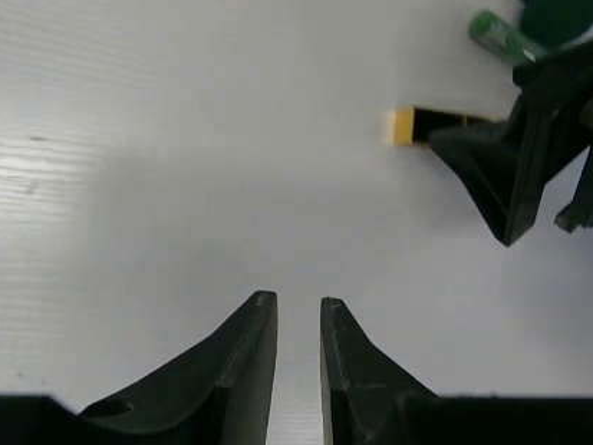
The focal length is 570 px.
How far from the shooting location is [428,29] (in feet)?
1.201

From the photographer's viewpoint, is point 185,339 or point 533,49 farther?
point 533,49

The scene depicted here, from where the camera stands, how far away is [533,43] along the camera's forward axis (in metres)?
0.375

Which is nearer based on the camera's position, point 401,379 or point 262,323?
point 401,379

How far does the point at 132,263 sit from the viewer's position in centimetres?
31.4

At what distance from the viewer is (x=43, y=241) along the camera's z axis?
29.9 centimetres

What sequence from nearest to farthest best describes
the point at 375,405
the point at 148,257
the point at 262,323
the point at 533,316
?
1. the point at 375,405
2. the point at 262,323
3. the point at 148,257
4. the point at 533,316

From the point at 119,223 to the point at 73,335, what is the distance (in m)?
0.065

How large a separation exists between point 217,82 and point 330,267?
0.129m

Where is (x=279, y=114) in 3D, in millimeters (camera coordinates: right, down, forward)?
(-10, -64, 337)

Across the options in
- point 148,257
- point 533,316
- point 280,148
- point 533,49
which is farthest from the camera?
point 533,316

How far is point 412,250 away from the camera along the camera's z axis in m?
0.370

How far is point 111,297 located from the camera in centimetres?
31.1

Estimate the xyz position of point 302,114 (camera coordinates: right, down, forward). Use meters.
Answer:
(0.004, -0.065, 0.341)

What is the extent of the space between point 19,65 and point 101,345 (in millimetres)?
152

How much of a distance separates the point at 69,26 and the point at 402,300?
253 mm

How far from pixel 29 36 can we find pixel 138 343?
0.171m

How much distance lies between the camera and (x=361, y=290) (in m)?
0.360

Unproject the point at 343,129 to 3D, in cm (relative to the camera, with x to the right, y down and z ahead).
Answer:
(3.0, -5.7, 35.1)

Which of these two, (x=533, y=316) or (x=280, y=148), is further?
(x=533, y=316)

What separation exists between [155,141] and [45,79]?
0.062 meters

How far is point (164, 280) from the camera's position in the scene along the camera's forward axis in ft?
1.049

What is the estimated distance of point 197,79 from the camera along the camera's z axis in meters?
0.321
